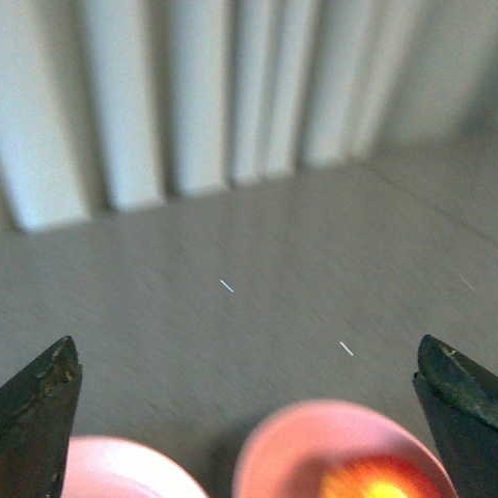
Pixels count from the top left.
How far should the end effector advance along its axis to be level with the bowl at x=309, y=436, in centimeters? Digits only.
10.8
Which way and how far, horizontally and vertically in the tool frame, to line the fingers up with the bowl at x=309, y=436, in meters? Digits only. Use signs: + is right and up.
(0.066, -0.184)
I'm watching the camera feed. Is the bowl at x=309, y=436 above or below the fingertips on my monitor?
below
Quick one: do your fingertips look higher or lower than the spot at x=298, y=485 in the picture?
higher
